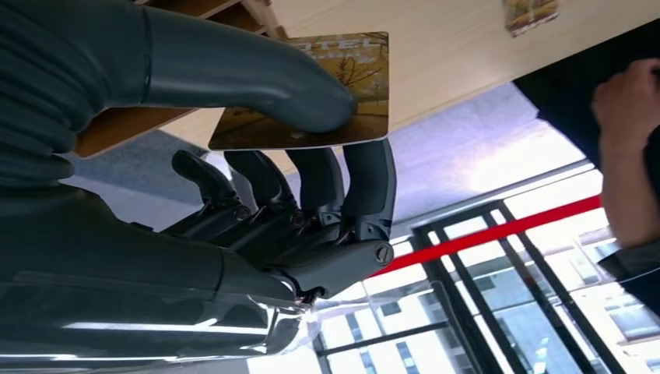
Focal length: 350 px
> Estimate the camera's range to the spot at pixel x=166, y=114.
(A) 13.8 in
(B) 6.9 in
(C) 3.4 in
(A)
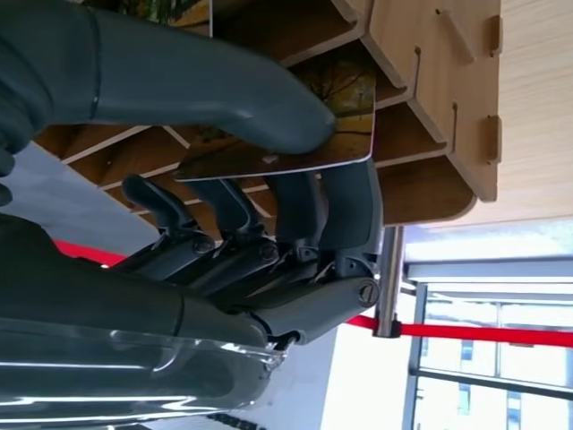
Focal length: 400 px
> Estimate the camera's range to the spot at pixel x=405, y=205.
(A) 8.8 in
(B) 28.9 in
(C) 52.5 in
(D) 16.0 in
(A)
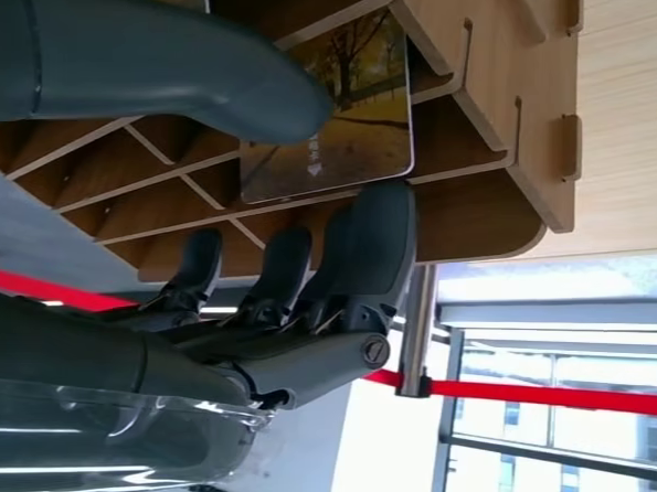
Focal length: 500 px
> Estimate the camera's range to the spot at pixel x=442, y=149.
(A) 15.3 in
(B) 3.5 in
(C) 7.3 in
(C)
